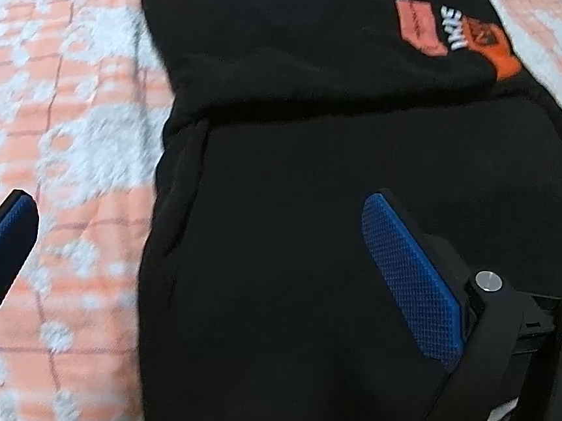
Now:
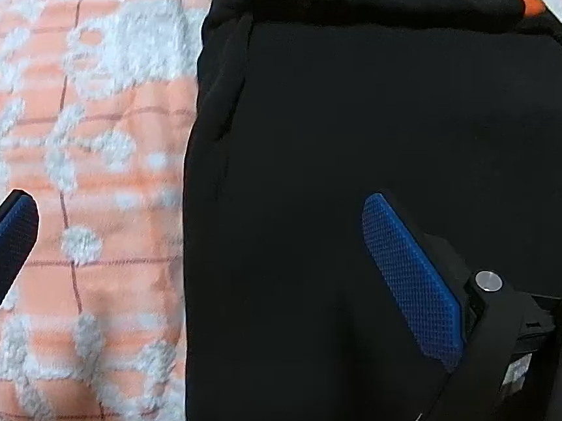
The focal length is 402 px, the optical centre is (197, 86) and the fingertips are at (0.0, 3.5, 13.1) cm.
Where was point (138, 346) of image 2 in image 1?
[106, 417]
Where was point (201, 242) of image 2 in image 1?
[155, 339]
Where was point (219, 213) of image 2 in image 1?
[167, 318]
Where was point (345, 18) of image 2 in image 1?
[304, 113]
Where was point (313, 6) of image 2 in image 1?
[268, 106]
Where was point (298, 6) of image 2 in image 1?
[253, 109]
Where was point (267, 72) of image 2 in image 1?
[219, 181]
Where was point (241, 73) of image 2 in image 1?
[193, 187]
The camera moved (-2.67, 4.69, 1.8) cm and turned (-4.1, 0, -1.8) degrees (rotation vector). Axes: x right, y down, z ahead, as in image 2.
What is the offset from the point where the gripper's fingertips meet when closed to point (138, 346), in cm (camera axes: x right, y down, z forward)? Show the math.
In image 1: (106, 417)
Lens distortion: too large to triangulate
Estimated depth ≈ 14.0 cm
Right of the camera ≈ -2.4 cm
Down from the camera ≈ 10.8 cm
Offset = (right, down, depth) - fingertips = (-2.4, 10.8, 14.0) - (0.0, 3.5, 13.1) = (-2.4, 7.3, 0.9) cm
Would the fingertips close on that exact spot? no
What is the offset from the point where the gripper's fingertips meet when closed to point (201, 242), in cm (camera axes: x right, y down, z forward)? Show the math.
In image 1: (155, 339)
Lens distortion: too large to triangulate
Estimated depth ≈ 15.3 cm
Right of the camera ≈ 0.2 cm
Down from the camera ≈ 6.3 cm
Offset = (right, down, depth) - fingertips = (0.2, 6.3, 15.3) - (0.0, 3.5, 13.1) = (0.2, 2.8, 2.2) cm
Would the fingertips close on that exact spot? no
